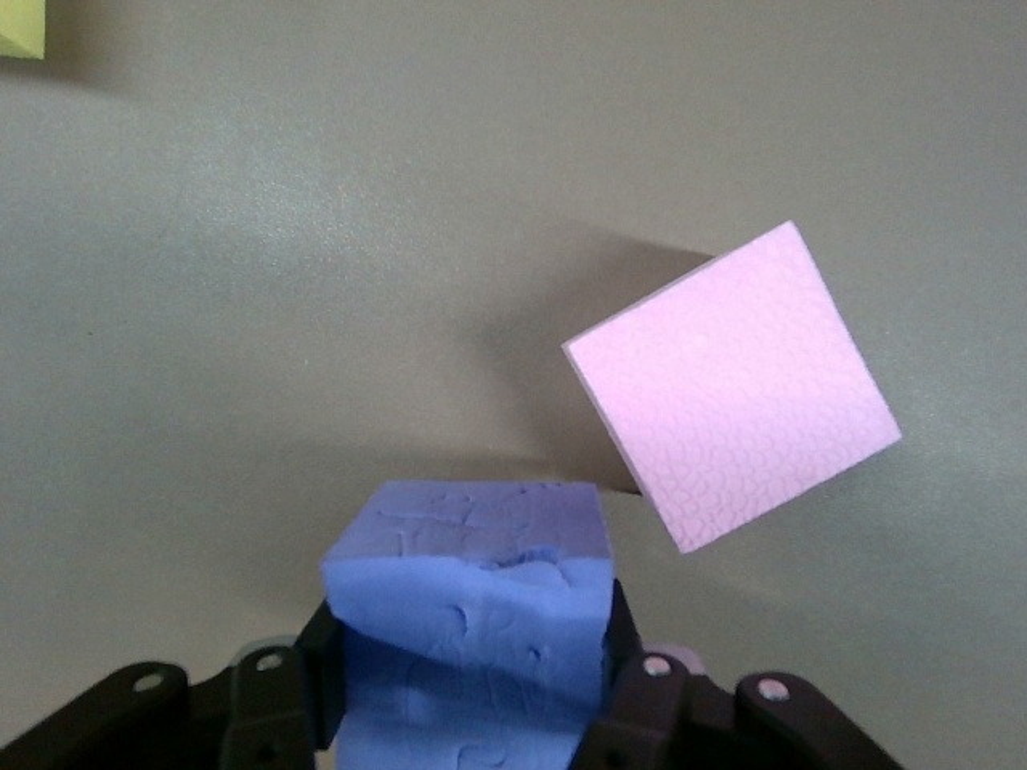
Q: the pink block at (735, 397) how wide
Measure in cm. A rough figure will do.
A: I'd estimate 6cm.
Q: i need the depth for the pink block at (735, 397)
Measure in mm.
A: The pink block at (735, 397) sits about 148mm away.
